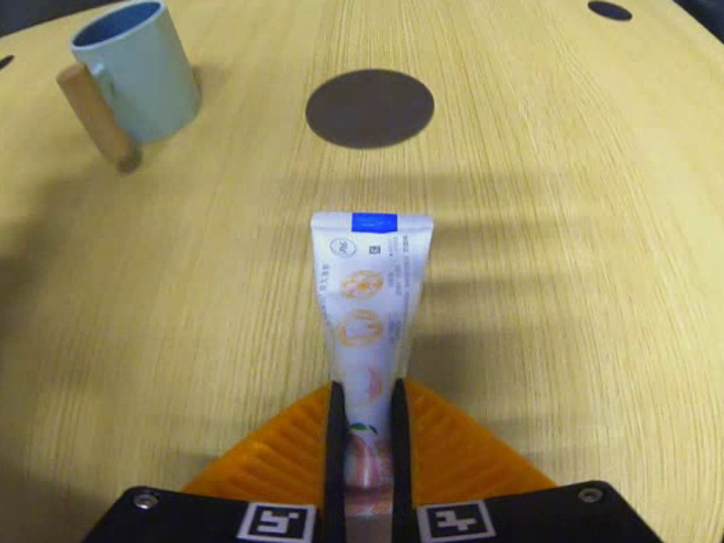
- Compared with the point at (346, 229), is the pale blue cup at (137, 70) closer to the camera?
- Nope.
